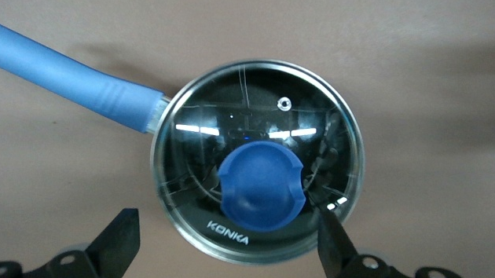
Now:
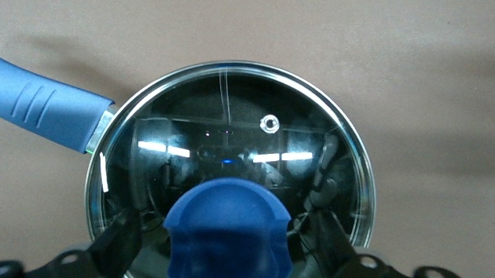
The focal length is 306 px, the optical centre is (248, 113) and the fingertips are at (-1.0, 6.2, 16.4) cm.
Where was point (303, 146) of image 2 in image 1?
[309, 123]
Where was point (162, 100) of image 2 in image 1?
[202, 91]
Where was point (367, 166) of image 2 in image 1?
[360, 136]
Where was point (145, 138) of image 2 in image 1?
[193, 119]
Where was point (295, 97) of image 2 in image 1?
[301, 84]
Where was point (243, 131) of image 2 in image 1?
[260, 113]
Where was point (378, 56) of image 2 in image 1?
[367, 46]
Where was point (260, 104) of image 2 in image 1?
[274, 90]
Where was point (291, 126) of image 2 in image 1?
[299, 107]
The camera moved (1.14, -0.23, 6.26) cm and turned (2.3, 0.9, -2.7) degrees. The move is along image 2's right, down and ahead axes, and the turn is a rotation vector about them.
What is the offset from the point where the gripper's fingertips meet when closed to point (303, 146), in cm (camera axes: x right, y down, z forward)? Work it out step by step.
Match in image 1: (309, 123)
Lens distortion: small
Corrected for the turn = (309, 123) rotated by (-2.3, -0.9, 2.7) degrees = (303, 138)
Shift in y = 138 - 146 = -8 px, too small to triangulate
Depth by eye: about 17.4 cm
Right of the camera = (x - centre x) * depth / focal length = (303 - 248) * 17.4 / 306 = 3.1 cm
Down from the camera = (y - centre y) * depth / focal length = (146 - 113) * 17.4 / 306 = 1.9 cm
From the fingertips = (right, down, depth) - fingertips = (3.1, 1.9, 17.4) - (-1.0, 6.2, 16.4) = (4.1, -4.3, 1.0) cm
Between the fingers? no
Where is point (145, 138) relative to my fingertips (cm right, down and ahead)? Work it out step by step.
Match in image 1: (193, 119)
Lens distortion: small
Corrected for the turn = (193, 119) rotated by (-2.3, -0.9, 2.7) degrees = (187, 129)
Shift in x = 187 - 145 = 42 px
Pixels from centre = 187 - 248 = -61 px
Depth = (focal length * move right - pixels from centre * move ahead) / shift = (306 * 1.14 - (-61) * 6.26) / 42 = (348.84 - (-381.86)) / 42 = 730.7 / 42 = 17.4 cm
Right of the camera = (x - centre x) * depth / focal length = (145 - 248) * 17.4 / 306 = -5.9 cm
Down from the camera = (y - centre y) * depth / focal length = (138 - 113) * 17.4 / 306 = 1.4 cm
From the fingertips = (right, down, depth) - fingertips = (-5.9, 1.4, 17.4) - (-1.0, 6.2, 16.4) = (-4.9, -4.8, 1.0) cm
Between the fingers? no
